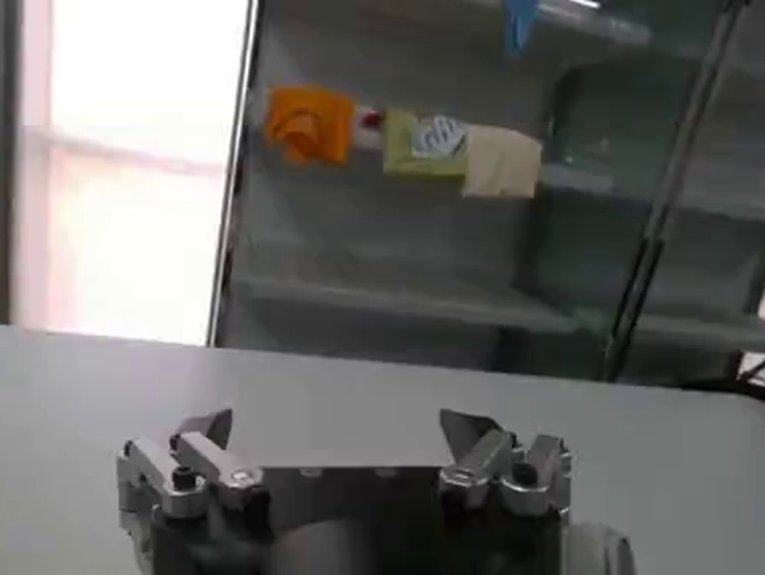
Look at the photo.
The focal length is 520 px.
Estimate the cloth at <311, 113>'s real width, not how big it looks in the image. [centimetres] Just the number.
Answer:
18.0
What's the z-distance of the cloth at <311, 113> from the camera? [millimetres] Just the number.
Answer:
1075
